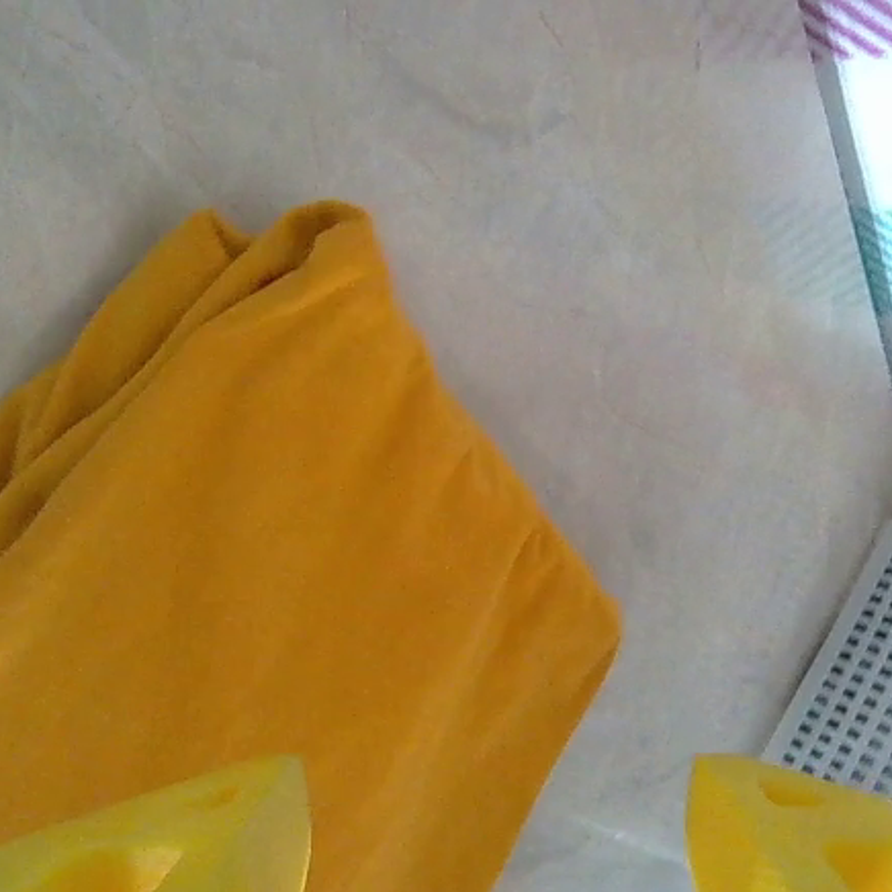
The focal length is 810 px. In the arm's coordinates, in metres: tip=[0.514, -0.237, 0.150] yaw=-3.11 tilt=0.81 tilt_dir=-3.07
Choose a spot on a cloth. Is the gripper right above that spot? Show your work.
Cloth: pixel (228, 541)
Where the gripper would land: (99, 511)
Error right in the image ≈ 0.028 m
Error up in the image ≈ -0.019 m
Image right, in the arm's axes = (cos(yaw), sin(yaw)) = (cos(-3.11), sin(-3.11)) = (-1.000, -0.032)
Image up, in the arm's axes = (-sin(yaw), cos(yaw)) = (0.032, -1.000)
Move = error right · image right + error up · image up = 0.028 · (-1.000, -0.032) + (-0.019) · (0.032, -1.000) = (-0.029, 0.018) m
Target = tip + move = (0.514, -0.237) + (-0.029, 0.018) = (0.485, -0.219) m
Distance to move = √((-0.029)² + 0.018²) = 0.034 m
Lined up (within 0.02 m)? 0.034 ≥ 0.02, so no
